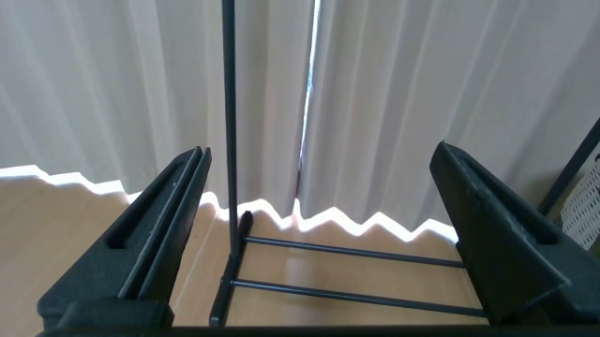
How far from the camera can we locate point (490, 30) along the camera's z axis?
689 mm

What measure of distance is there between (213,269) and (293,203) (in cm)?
33.9

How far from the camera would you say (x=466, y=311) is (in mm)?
840

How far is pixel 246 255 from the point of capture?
95.0 cm

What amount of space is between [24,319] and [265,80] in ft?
2.799

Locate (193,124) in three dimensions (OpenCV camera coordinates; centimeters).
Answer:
(-31.3, -13.4, 94.2)

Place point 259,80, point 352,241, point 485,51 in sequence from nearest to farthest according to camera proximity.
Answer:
point 485,51 < point 259,80 < point 352,241

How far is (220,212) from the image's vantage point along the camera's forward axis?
1.081 m

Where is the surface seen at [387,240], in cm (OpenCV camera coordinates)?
(31.4, 24.9, 104.6)

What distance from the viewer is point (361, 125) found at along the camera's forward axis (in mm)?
884

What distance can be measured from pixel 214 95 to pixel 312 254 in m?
0.567

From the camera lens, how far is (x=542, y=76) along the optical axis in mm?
747

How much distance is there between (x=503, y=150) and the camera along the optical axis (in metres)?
0.868

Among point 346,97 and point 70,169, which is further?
point 70,169

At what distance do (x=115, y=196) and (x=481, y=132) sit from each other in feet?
4.016

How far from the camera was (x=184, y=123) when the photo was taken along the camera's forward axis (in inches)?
36.79

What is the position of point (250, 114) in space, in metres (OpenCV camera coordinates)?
(-0.133, -0.157, 0.909)

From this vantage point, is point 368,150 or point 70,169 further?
point 70,169

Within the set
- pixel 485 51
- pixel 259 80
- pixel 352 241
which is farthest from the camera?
pixel 352 241

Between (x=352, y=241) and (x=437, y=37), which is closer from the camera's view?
(x=437, y=37)

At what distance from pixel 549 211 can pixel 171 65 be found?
3.332 ft

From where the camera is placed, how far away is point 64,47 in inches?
33.26

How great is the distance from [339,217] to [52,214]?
97.5cm
